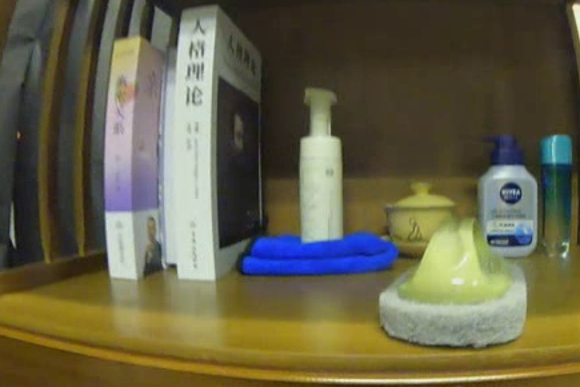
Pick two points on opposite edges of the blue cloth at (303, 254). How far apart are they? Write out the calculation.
True span ≈ 13.4 cm
Opposite edges: (243, 257), (396, 251)
Apparent span = √((396 - 243)² + (257 - 251)²) = 153 px
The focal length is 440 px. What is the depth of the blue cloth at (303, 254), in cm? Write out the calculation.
Distance = focal length × true span / apparent span = 440 × 13.4 / 153 = 38.5 cm
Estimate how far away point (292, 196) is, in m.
0.525
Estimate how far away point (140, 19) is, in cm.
43.5
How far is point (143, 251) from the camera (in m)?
0.348
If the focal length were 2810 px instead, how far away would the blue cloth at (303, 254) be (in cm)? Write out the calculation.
Distance = focal length × true span / apparent span = 2810 × 13.4 / 153 = 246.1 cm
